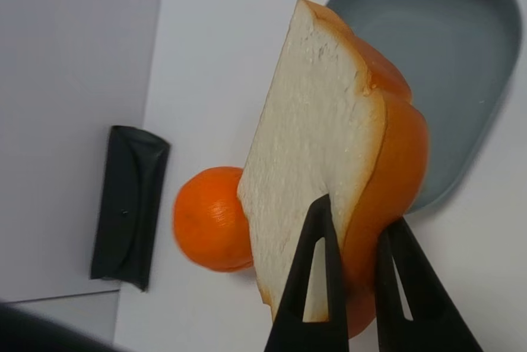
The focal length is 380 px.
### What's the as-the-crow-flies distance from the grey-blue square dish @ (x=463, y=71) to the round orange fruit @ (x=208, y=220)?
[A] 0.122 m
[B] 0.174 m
B

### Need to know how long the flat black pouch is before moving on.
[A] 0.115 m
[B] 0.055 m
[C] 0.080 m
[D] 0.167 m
D

